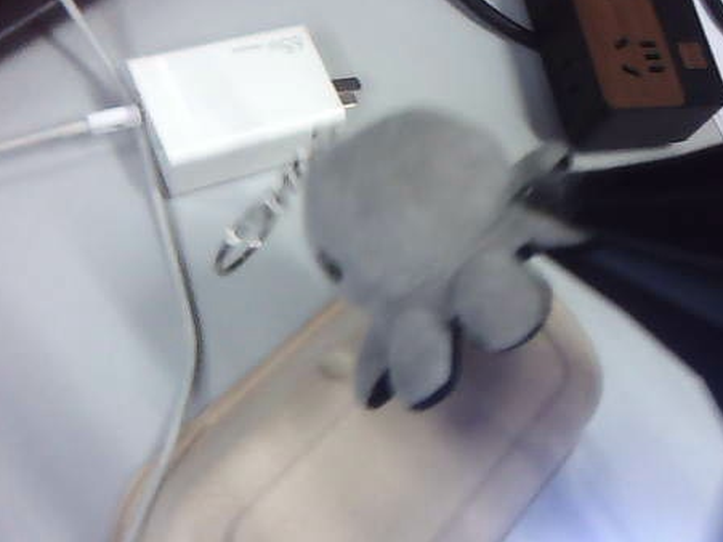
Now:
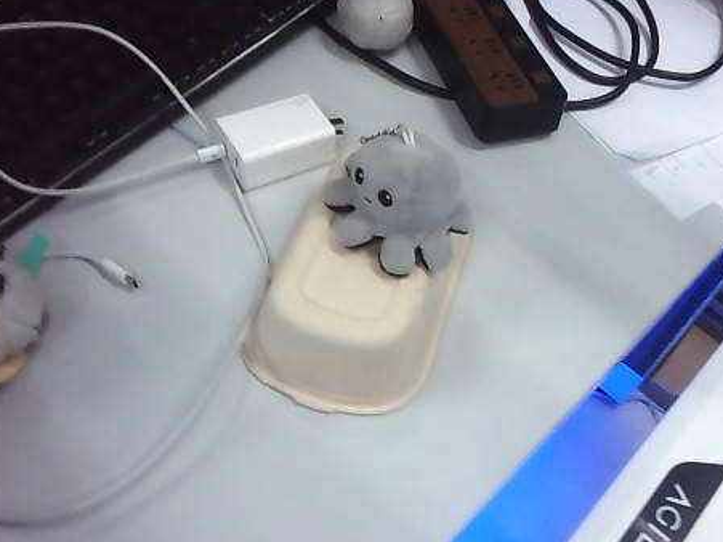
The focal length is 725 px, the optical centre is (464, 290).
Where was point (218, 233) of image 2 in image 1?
[113, 278]
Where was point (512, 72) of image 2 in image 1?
[648, 39]
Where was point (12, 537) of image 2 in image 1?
out of view
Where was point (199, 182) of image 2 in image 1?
[89, 162]
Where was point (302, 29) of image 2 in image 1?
out of view
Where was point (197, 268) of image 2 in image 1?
[66, 351]
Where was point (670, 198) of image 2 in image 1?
out of view
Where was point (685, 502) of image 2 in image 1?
out of view
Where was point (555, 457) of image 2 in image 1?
out of view
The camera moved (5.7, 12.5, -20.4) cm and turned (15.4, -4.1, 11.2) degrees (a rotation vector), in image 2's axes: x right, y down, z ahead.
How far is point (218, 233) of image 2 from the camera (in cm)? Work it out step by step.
Same point in image 1: (113, 278)
Lens distortion: small
Corrected for the turn = (113, 278) rotated by (-15.4, 4.1, -11.2) degrees = (185, 539)
Parallax in y = 539 - 233 = 306 px
Pixels from centre = 539 - 290 = 249 px
Depth = (focal length × move down - pixels from centre × move ahead) / parallax = (725 × 12.5 - 249 × (-20.4)) / 306 = (9062.5 - (-5079.6)) / 306 = 14142.1 / 306 = 46.2 cm
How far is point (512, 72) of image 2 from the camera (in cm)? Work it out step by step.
Same point in image 1: (648, 39)
Lens distortion: small
Corrected for the turn = (648, 39) rotated by (-15.4, 4.1, -11.2) degrees = (659, 206)
Parallax in x = 659 - 512 = 147 px
Pixels from centre = 659 - 464 = 195 px
Depth = (focal length × move right - pixels from centre × move ahead) / parallax = (725 × 5.7 - 195 × (-20.4)) / 147 = (4132.5 - (-3978)) / 147 = 8110.5 / 147 = 55.2 cm
